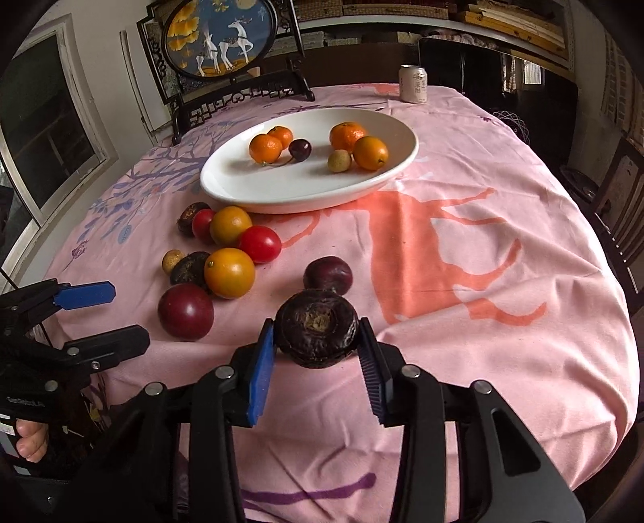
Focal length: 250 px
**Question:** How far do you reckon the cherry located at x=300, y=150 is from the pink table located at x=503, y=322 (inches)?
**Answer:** roughly 10.3 in

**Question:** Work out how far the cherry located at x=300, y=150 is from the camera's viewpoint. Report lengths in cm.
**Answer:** roughly 26.7 cm

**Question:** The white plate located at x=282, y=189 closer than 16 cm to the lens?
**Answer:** no

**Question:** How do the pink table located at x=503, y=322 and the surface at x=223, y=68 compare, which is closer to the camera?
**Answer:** the pink table located at x=503, y=322

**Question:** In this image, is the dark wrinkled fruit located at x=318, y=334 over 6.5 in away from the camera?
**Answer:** no

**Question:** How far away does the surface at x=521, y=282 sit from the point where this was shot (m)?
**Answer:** roughly 0.137 m

